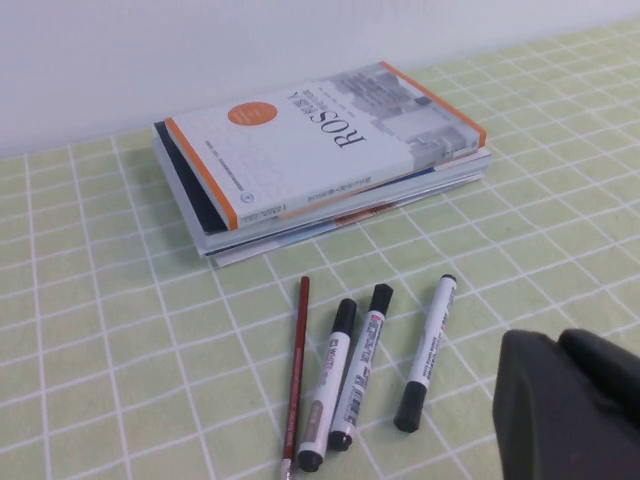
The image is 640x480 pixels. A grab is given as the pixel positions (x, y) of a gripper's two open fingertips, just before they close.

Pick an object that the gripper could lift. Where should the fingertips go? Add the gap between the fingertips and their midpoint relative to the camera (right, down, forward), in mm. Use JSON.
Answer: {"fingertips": [[393, 372], [446, 385]], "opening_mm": 37, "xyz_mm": [74, 92, 425]}

